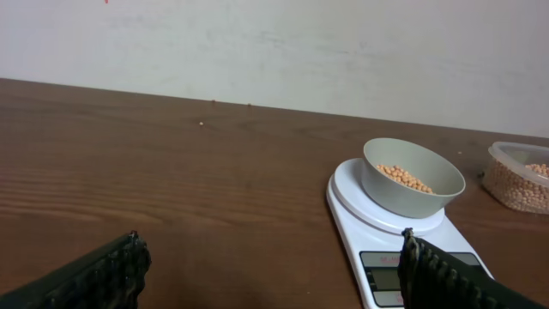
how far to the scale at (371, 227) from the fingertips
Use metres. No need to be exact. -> 0.25 metres
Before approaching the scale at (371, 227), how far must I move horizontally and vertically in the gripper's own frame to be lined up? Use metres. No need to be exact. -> 0.11 metres right, 0.14 metres down
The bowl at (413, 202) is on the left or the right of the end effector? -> Right
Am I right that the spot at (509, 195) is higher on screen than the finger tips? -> Yes
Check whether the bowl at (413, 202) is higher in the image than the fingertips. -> Yes
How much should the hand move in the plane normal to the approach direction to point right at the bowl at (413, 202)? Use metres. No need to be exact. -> 0.15 metres right, 0.11 metres down
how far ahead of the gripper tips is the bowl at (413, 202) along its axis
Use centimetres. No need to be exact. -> 17 centimetres
